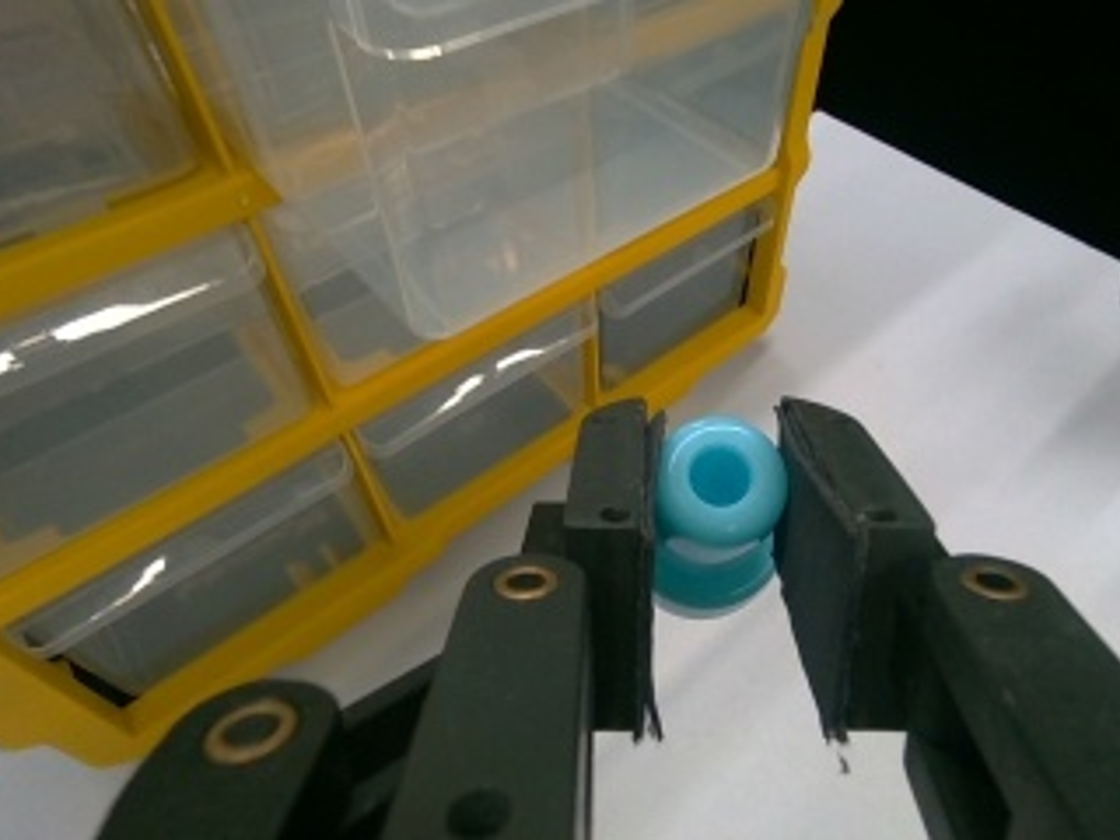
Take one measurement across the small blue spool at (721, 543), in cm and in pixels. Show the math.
Real size ≈ 2.7 cm
Edges: (721, 414), (721, 614)
Size in the image = 614 - 414 = 200 px
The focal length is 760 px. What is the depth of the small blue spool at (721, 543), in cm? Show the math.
Depth = focal length · real size / size in the image = 760 · 2.7 / 200 = 10.3 cm
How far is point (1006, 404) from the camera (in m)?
0.440
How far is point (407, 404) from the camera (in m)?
0.291
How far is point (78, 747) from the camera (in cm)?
27.3
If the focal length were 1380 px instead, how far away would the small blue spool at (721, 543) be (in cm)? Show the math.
Depth = focal length · real size / size in the image = 1380 · 2.7 / 200 = 18.6 cm
